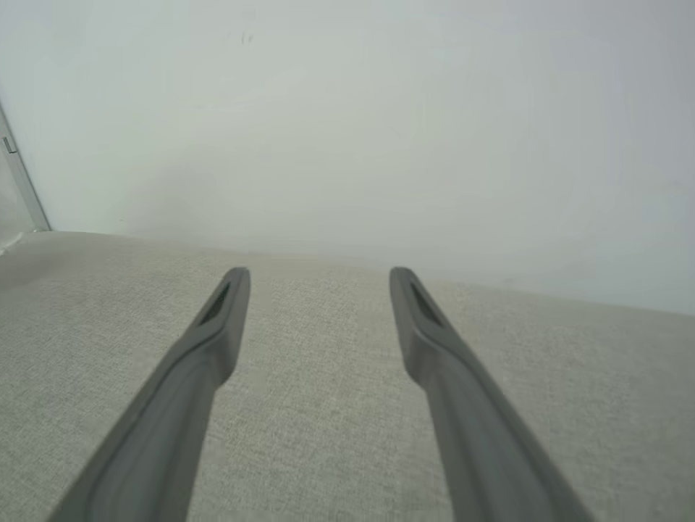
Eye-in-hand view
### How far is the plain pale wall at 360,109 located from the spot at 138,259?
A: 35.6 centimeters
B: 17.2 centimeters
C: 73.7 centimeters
A

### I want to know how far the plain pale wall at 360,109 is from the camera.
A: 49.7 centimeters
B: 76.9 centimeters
A

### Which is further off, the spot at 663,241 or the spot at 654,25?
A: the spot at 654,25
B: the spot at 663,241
B

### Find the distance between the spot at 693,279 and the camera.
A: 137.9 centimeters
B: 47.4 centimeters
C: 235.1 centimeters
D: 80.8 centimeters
B

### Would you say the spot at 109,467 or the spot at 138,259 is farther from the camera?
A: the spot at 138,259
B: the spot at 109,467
A

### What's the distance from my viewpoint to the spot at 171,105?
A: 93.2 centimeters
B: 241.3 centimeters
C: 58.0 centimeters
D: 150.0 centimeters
C

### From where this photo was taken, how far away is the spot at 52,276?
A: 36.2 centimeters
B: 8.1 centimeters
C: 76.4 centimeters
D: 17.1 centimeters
A

